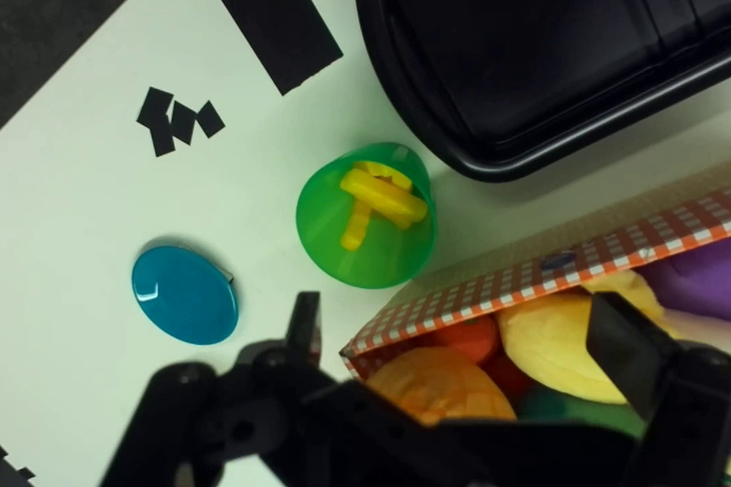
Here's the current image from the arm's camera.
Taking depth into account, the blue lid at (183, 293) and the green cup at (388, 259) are 207 mm apart.
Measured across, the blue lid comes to 99 mm.
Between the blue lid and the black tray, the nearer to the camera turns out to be the black tray.
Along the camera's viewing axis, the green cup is 307 mm out.
